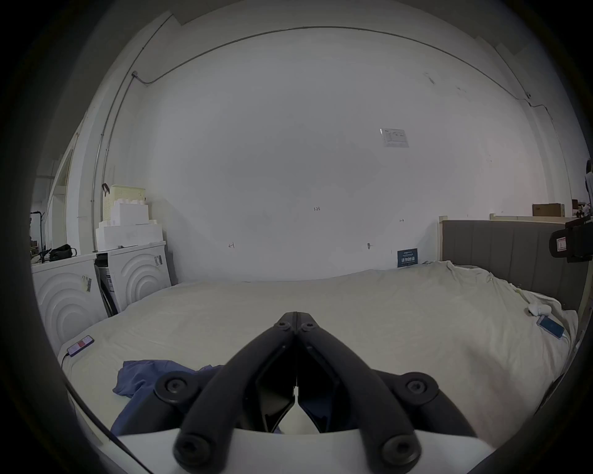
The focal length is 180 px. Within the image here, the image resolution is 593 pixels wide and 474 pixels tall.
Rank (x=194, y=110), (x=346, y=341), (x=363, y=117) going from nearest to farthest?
(x=346, y=341)
(x=363, y=117)
(x=194, y=110)

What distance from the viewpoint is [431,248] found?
1.106 metres

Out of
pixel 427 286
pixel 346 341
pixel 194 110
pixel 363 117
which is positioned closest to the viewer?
pixel 346 341

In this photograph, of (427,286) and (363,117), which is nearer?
(427,286)

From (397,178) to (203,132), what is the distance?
1.620m

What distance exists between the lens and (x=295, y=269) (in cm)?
121.0

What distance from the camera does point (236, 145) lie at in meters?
1.183

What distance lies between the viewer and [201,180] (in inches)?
48.48

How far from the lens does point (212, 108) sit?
46.06 inches

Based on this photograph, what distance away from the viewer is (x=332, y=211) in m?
1.162

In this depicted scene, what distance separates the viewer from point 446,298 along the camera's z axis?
52.5 centimetres

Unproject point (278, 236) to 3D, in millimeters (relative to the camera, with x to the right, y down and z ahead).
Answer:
(-131, -4, 1207)

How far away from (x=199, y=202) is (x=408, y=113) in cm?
189.2

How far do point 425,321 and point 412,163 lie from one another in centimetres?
115.1

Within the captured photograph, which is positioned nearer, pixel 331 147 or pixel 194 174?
pixel 331 147

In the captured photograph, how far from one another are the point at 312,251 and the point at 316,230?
0.502 ft

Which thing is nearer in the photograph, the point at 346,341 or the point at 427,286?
the point at 346,341

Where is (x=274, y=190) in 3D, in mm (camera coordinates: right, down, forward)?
(-160, -325, 1186)

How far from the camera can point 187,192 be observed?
1253mm

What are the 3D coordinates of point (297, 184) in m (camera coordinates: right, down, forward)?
(0.003, -0.368, 1.168)

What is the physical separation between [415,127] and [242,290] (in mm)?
1794

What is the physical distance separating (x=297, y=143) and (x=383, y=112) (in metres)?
0.769

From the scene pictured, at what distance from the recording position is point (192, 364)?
35.4cm
